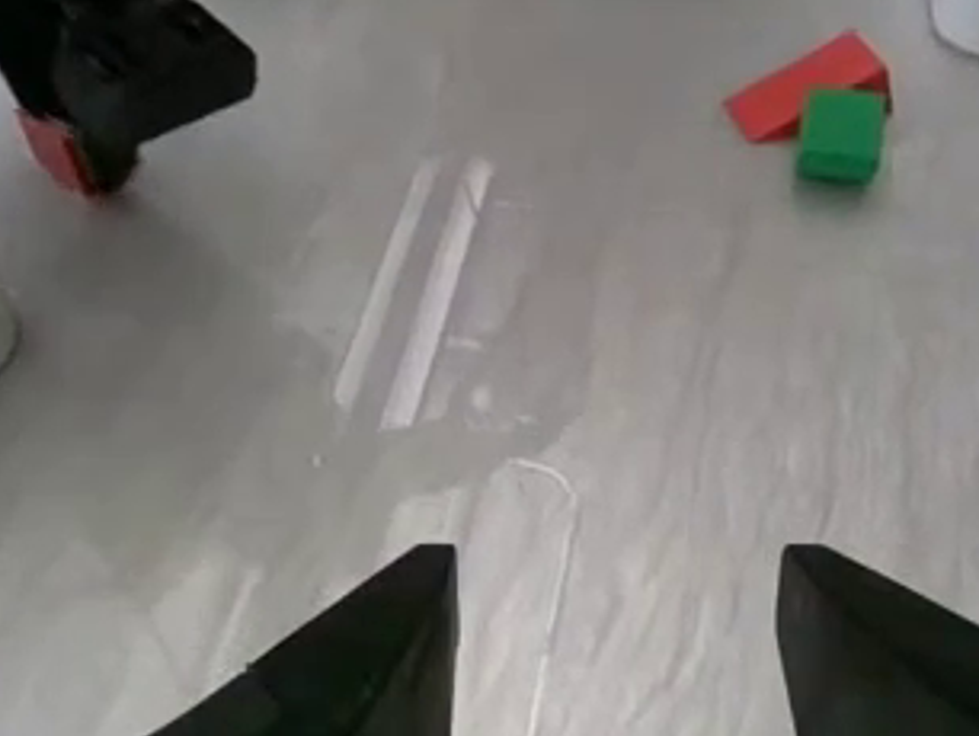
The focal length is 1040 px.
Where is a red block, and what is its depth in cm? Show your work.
Location: (843, 68)
Endpoints: (731, 111), (880, 63)
Size in the image = √((880 - 731)² + (111 - 63)²) = 157 px
Physical size ≈ 6.1 cm
Distance = focal length × physical size / size in the image = 1040 × 6.1 / 157 = 40.4 cm
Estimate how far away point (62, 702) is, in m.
0.289
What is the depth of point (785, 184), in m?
0.405
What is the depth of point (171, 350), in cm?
36.4
